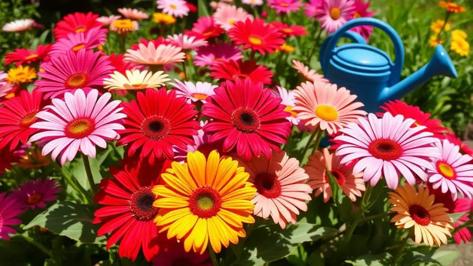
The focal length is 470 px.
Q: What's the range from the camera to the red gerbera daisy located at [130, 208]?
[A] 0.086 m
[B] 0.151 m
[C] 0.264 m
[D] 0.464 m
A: [D] 0.464 m
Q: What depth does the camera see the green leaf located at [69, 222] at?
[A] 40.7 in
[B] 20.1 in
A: [B] 20.1 in
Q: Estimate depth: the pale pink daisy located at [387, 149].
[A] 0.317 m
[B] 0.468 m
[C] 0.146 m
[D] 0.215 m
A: [B] 0.468 m
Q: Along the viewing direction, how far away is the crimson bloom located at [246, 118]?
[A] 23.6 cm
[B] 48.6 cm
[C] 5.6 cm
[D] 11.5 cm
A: [B] 48.6 cm
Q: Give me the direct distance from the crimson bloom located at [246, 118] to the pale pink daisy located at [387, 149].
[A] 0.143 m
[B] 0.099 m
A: [A] 0.143 m
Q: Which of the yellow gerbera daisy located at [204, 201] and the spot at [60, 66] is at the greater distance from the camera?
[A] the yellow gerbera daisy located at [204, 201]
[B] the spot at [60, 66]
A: [B] the spot at [60, 66]
